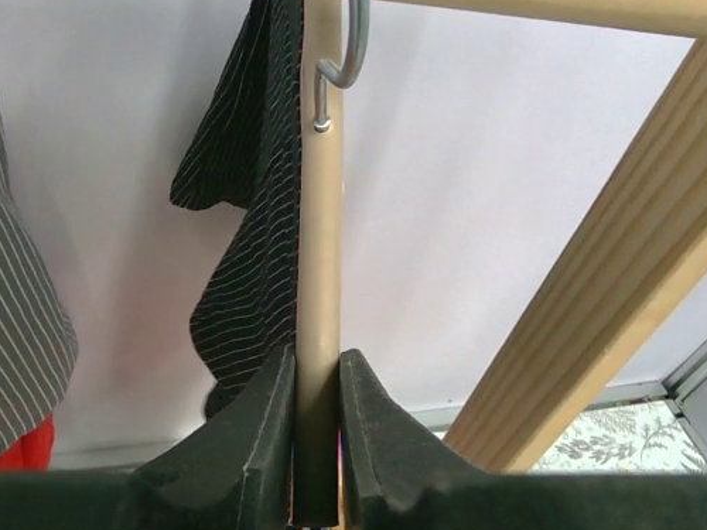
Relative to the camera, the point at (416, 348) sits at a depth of 25.4 inches.
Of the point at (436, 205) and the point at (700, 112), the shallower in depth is the point at (700, 112).
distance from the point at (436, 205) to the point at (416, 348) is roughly 7.8 inches
